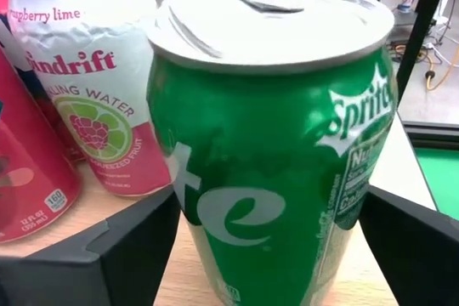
Suppose the green Sprite can at [271, 144] is dragged straight away from the pale Spindrift can at [97, 93]. Which way does it move in the camera's view, right or left?
right

From the viewpoint of someone facing the lens, which side is the pale Spindrift can at [97, 93] on when compared to the green Sprite can at [271, 144], left or right?
right

Would a camera move just long enough to touch the pale Spindrift can at [97, 93] be too short to touch the green Sprite can at [271, 144]?
no

